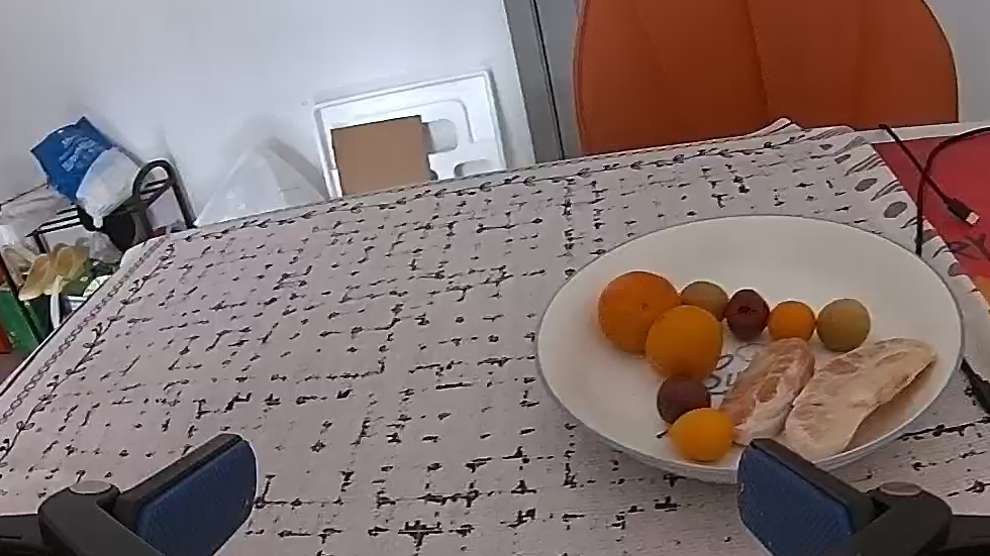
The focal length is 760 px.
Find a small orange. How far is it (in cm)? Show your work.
Pixel: (635, 299)
Opposite edges: (608, 339), (657, 274)
Apparent size = √((657 - 608)² + (339 - 274)²) = 81 px
Actual size ≈ 4.1 cm
Depth = focal length × actual size / apparent size = 760 × 4.1 / 81 = 38.5 cm
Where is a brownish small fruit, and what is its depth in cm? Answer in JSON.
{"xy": [749, 312], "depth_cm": 37.3}
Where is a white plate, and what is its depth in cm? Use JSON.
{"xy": [815, 262], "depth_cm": 39.4}
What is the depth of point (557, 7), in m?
1.74
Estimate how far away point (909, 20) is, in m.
0.77
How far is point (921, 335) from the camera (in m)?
0.32
